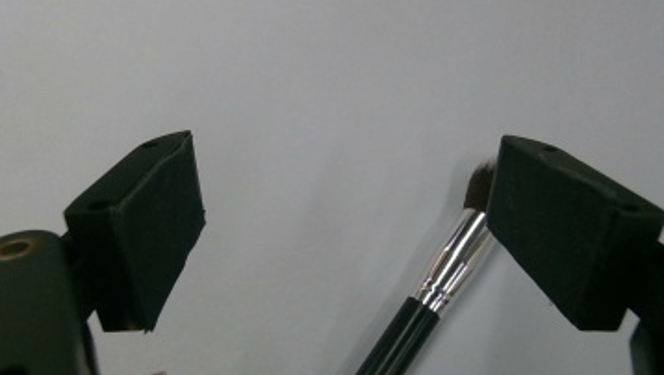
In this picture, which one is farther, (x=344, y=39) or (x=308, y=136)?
(x=344, y=39)

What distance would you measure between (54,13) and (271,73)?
0.606ft

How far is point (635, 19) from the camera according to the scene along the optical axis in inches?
9.85

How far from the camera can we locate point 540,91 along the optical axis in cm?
23.4

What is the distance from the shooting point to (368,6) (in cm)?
27.3

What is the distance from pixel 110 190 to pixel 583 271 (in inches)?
3.65

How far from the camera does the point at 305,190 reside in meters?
0.221

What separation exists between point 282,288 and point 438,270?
3.01 inches

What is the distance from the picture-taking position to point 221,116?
0.809ft

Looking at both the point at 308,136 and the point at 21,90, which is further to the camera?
the point at 21,90

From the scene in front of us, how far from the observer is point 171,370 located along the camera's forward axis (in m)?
0.186

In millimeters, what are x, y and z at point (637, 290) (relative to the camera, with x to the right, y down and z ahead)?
(57, 19, 76)

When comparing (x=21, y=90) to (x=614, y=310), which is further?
(x=21, y=90)

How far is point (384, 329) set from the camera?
0.615ft

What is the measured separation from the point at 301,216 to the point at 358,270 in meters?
0.042

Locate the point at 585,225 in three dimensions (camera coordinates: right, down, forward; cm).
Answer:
(4.9, 0.7, 7.8)

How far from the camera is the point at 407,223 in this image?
208 millimetres
